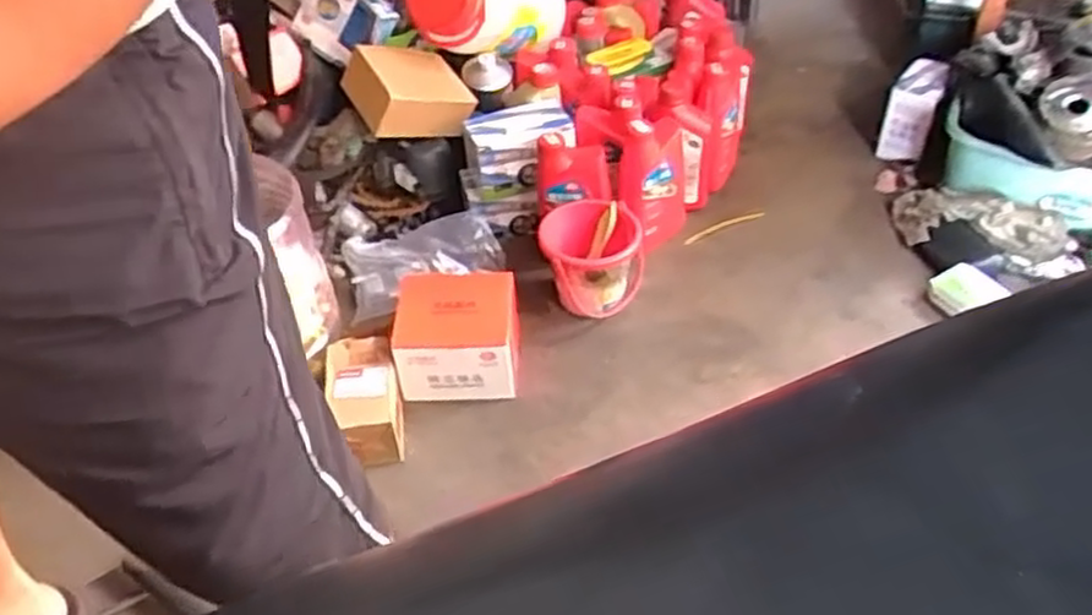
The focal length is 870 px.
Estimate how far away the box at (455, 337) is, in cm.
122.8
